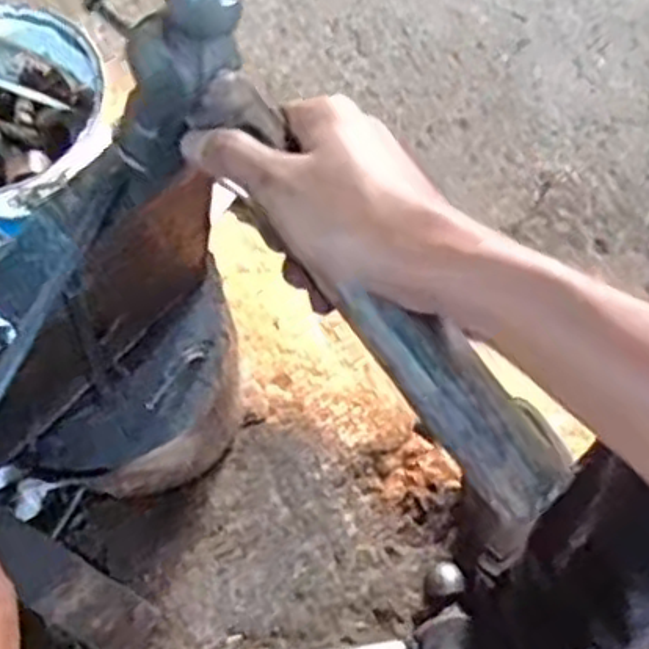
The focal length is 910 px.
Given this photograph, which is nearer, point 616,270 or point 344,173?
point 344,173

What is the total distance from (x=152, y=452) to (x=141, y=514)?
15.6 cm

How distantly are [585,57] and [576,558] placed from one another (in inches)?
25.28

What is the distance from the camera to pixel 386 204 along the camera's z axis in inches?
13.91

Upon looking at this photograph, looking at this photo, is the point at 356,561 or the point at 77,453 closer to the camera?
the point at 77,453

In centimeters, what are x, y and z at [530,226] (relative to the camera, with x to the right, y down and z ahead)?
(20.4, -9.7, 90.0)

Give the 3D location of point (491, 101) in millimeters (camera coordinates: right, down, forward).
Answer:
(181, -242, 979)

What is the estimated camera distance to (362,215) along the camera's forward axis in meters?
0.352

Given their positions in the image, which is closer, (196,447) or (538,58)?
(196,447)

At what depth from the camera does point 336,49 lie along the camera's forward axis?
1005 mm

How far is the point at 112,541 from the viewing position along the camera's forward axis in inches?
29.09

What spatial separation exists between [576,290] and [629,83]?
751 mm

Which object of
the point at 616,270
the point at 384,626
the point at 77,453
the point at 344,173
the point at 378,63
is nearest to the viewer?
the point at 344,173

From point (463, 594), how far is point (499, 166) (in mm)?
447

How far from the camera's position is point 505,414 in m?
0.398

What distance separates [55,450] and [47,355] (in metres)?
0.062

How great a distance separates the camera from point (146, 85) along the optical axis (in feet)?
1.356

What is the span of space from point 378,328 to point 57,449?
0.287 meters

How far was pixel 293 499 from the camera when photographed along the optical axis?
766mm

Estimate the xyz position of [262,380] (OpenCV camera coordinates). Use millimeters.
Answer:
(-55, 50, 820)

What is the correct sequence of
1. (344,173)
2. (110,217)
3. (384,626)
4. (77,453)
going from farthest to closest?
(384,626)
(77,453)
(110,217)
(344,173)

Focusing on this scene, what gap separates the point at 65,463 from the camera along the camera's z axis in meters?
0.592

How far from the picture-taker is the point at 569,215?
906 millimetres
